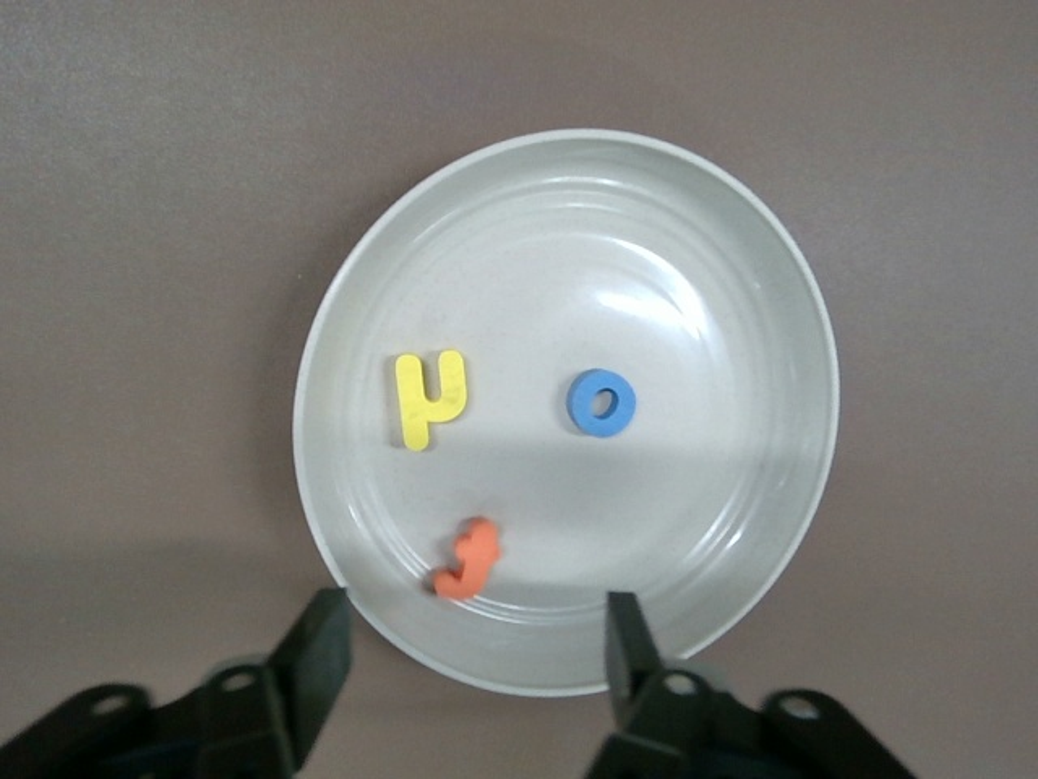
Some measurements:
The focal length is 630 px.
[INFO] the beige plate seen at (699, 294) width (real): 7.7 inches
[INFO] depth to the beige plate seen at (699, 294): 9.3 inches
